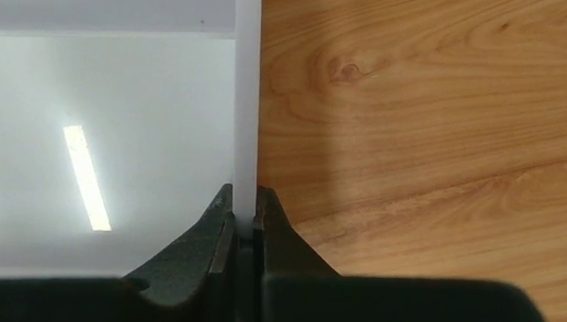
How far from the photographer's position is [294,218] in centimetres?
16.0

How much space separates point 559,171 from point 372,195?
0.206ft

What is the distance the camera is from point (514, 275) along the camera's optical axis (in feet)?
0.557

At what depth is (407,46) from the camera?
0.144 m

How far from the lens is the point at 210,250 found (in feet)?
0.305

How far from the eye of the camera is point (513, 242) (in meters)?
0.166

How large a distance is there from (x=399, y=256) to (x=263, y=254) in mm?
88

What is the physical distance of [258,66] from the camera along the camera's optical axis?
145 mm

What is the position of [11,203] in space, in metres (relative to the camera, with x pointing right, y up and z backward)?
(-0.093, -0.015, -0.158)

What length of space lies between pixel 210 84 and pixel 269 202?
0.046 meters

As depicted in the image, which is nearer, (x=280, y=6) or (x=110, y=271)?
(x=280, y=6)

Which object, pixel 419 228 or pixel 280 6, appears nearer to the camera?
pixel 280 6

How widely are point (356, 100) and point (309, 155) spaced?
0.023 m

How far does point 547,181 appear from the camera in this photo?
160 mm

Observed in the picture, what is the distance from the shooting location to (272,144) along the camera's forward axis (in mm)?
152

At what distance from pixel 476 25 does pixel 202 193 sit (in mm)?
102

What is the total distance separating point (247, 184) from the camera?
14.7cm

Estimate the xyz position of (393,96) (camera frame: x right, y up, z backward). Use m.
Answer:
(0.034, 0.020, -0.149)

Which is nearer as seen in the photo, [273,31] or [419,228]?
[273,31]

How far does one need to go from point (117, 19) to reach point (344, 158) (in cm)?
8.4

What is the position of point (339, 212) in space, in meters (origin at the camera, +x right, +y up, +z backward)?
(0.019, -0.017, -0.160)
